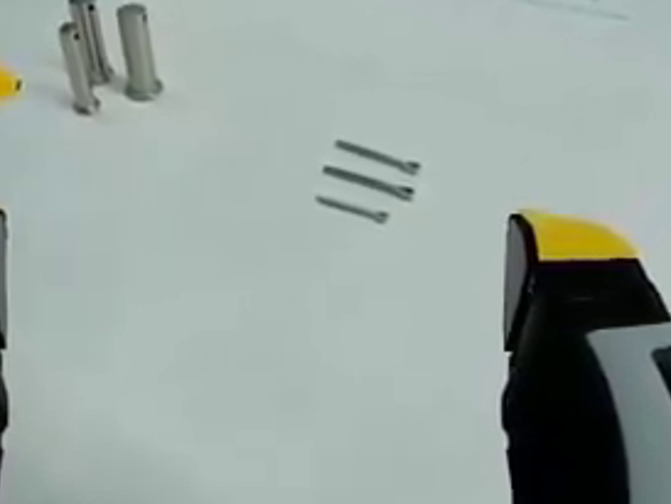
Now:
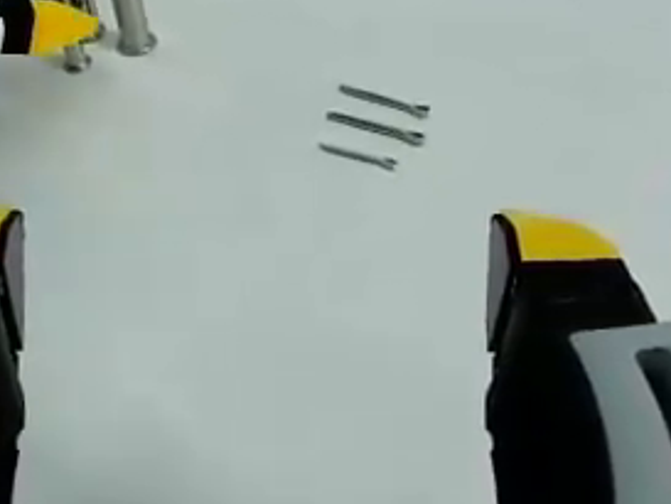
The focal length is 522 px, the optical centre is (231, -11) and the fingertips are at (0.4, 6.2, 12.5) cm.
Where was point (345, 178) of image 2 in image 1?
[338, 229]
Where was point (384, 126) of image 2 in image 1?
[377, 181]
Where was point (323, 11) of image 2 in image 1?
[321, 64]
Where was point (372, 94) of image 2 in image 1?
[366, 150]
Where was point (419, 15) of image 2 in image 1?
[413, 72]
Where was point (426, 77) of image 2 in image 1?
[419, 132]
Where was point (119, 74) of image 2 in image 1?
[126, 118]
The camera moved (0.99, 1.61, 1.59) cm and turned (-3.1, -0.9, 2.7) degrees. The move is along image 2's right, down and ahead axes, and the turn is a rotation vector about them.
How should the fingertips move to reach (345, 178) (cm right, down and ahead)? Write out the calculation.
Match in image 1: (338, 229)
Lens distortion: too large to triangulate
Depth ≈ 22.5 cm
Right of the camera ≈ 5.3 cm
Down from the camera ≈ 8.7 cm
Offset = (right, down, depth) - fingertips = (5.3, 8.7, 22.5) - (0.4, 6.2, 12.5) = (4.9, 2.5, 10.0) cm
Is that point where the fingertips would close? no
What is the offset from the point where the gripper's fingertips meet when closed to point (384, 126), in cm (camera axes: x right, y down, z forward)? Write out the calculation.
Match in image 1: (377, 181)
Lens distortion: too large to triangulate
Depth ≈ 25.0 cm
Right of the camera ≈ 7.7 cm
Down from the camera ≈ 6.9 cm
Offset = (right, down, depth) - fingertips = (7.7, 6.9, 25.0) - (0.4, 6.2, 12.5) = (7.3, 0.7, 12.5) cm
Is that point where the fingertips would close? no
